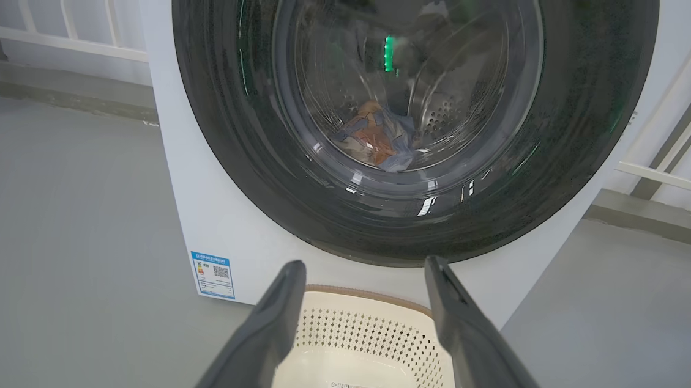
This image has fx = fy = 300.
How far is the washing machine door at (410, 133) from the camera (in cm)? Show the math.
Real span ≈ 47.0 cm
Endpoints: (202, 133), (621, 133)
Span in the image = 621 - 202 = 419 px
Distance = focal length · real span / span in the image = 300 · 47.0 / 419 = 33.7 cm
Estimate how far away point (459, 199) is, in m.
0.394
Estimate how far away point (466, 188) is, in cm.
39.3
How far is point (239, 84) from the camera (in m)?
0.333
